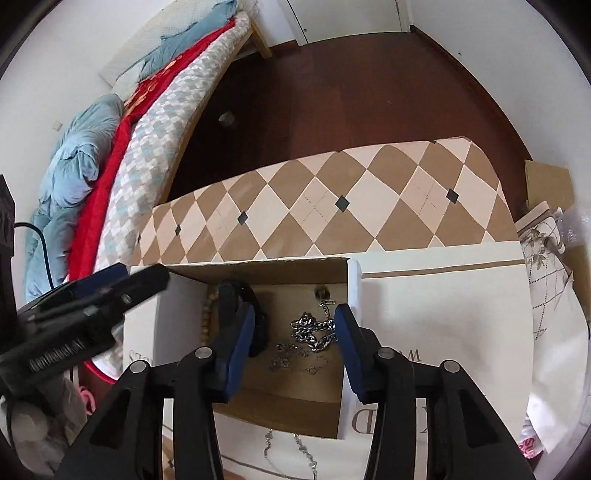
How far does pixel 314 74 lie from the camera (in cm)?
105.7

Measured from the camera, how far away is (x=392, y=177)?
8.67 inches

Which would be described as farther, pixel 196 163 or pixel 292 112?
pixel 196 163

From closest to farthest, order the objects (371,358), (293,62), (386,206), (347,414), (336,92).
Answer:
(371,358)
(347,414)
(386,206)
(336,92)
(293,62)

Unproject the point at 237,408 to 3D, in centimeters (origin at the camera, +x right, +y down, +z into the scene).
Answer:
(-4.6, 12.7, 14.7)

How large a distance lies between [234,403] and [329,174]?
0.252 metres

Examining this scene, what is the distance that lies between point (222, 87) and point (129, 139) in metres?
1.337

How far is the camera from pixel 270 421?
130 millimetres

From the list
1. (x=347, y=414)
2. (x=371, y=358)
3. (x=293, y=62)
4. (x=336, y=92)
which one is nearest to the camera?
(x=371, y=358)

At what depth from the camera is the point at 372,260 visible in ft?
0.667

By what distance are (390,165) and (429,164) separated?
0.046 metres

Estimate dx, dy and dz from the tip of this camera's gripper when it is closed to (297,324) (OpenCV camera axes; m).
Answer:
(0.002, 0.032, 0.075)

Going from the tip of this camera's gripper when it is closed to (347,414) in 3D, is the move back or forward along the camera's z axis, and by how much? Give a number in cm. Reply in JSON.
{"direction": "back", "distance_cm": 2.1}

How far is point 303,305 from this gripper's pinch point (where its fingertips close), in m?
0.085

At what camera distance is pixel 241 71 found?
140.8cm

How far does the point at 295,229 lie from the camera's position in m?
0.241

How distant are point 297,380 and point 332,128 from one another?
938 mm

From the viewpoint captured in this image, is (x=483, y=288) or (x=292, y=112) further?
(x=292, y=112)

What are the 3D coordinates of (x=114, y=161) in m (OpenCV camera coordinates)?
(-0.502, -0.252, 0.453)

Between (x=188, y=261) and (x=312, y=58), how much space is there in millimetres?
1606

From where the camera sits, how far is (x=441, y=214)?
0.623ft

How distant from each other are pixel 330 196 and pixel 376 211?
53mm

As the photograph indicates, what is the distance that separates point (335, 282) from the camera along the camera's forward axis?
205 millimetres

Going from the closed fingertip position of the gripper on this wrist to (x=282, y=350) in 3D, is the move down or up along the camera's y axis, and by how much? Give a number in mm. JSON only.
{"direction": "down", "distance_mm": 59}

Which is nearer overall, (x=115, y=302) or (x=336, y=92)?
(x=115, y=302)

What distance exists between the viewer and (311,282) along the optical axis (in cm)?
20.9

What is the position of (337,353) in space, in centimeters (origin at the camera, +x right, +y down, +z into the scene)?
(3.9, 9.2, 18.8)
